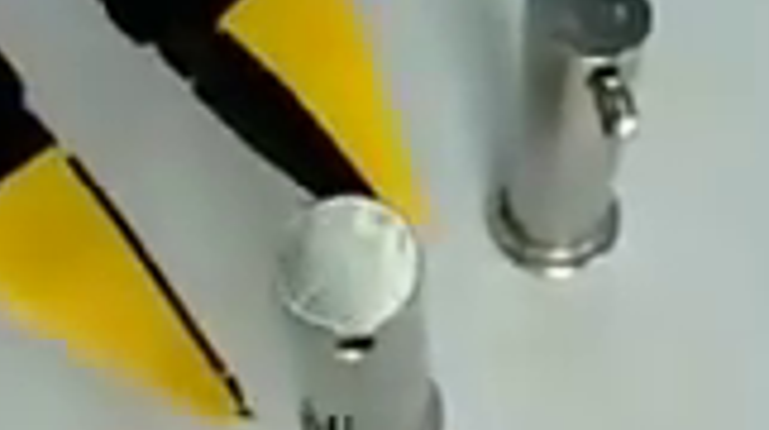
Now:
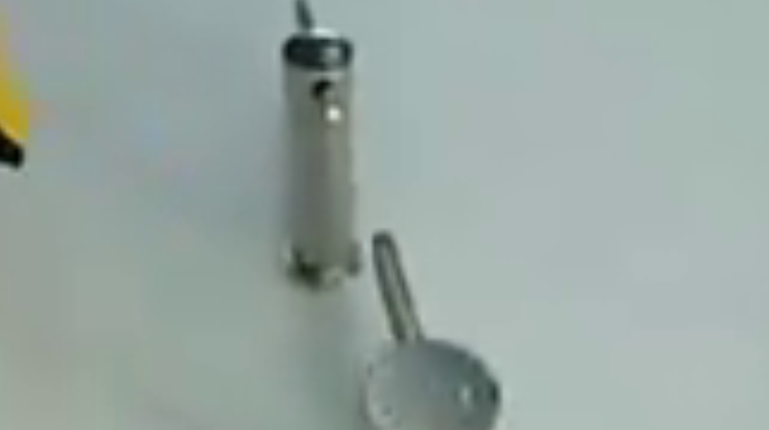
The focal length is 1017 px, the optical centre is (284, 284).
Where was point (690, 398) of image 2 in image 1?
out of view
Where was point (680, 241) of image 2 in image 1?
out of view
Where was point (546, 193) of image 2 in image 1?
out of view
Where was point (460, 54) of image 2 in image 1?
out of view
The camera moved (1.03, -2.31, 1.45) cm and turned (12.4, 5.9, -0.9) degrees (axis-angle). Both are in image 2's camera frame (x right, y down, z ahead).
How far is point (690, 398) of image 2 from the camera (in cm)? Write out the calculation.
Match in image 1: out of view, so can't triangulate
Depth ≈ 21.1 cm
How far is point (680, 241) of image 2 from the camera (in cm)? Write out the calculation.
Match in image 1: out of view, so can't triangulate
Depth ≈ 24.0 cm
